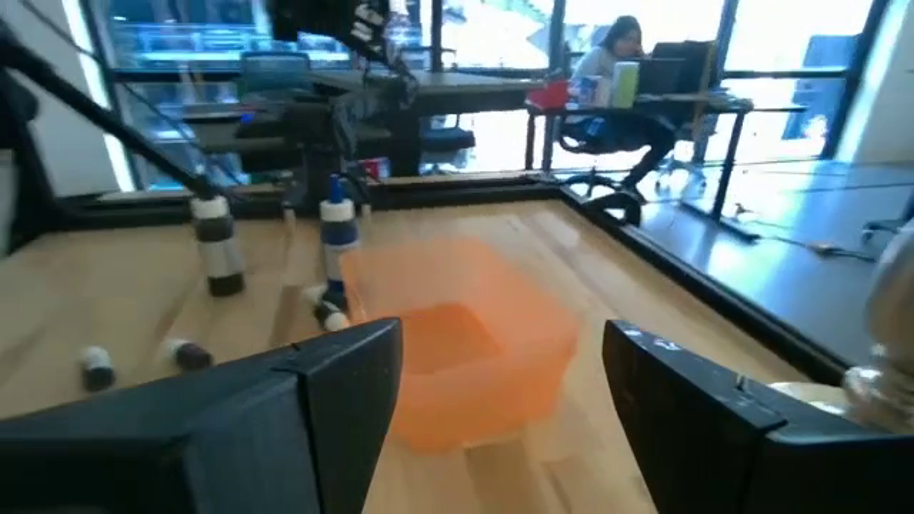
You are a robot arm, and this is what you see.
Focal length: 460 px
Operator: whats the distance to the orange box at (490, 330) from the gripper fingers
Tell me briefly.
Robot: It's 0.284 m.
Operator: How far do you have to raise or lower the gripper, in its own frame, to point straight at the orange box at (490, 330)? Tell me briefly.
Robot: It's 0.138 m down.
